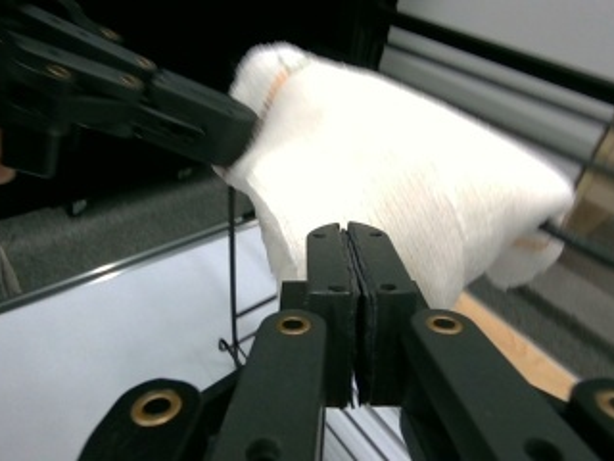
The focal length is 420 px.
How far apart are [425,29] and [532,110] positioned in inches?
16.32

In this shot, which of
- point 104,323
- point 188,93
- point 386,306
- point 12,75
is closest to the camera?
point 386,306

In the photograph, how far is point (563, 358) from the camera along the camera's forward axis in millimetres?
1152

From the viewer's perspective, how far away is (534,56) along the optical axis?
910 millimetres

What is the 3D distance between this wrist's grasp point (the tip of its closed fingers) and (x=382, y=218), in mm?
19

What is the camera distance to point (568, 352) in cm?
116.9

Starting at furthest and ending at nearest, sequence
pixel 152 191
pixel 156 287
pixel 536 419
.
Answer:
pixel 152 191, pixel 156 287, pixel 536 419

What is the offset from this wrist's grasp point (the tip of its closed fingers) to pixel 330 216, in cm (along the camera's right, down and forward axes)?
(-0.2, -1.1, 1.3)

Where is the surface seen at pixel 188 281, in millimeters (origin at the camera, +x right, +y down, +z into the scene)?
(-125, 54, 441)

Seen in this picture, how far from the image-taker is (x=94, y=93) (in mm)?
133

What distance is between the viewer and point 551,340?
3.922 feet

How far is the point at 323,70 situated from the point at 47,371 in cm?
34.1

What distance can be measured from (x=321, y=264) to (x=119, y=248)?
1.45 meters

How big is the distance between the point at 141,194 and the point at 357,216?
1.65 metres

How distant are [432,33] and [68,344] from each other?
108.6cm

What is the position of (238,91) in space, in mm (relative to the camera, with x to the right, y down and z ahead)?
(-29, -60, 180)

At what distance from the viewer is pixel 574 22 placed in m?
1.05

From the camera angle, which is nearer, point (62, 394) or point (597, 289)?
point (62, 394)

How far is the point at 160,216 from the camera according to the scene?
154.2 centimetres

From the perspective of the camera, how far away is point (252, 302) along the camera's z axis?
1.399 ft

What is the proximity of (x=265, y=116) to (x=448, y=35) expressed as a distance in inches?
41.40

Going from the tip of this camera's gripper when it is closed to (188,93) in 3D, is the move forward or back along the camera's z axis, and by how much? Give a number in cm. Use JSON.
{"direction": "forward", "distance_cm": 3.8}

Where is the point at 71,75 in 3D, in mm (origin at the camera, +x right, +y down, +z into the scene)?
(-72, -47, 127)

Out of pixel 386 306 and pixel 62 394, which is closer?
pixel 386 306

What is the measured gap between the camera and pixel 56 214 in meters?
1.49

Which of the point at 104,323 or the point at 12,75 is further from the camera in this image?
the point at 104,323

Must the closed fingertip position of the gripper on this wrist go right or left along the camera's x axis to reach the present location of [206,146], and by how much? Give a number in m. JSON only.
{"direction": "left", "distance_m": 0.047}
